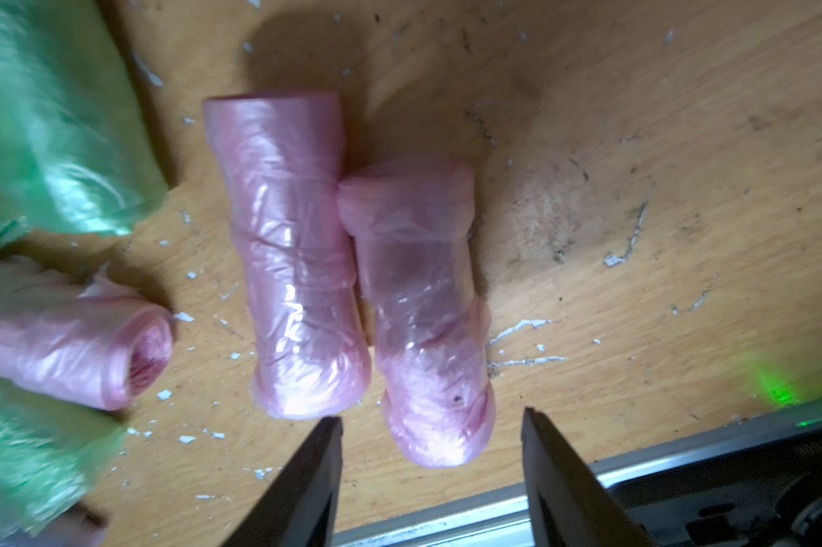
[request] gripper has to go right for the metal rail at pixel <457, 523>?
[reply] Yes
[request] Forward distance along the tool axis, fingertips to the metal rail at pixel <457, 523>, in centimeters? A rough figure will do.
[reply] About 4 cm
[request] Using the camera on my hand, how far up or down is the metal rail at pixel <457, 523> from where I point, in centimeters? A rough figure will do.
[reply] 13 cm down
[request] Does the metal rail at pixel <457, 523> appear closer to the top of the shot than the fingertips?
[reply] No
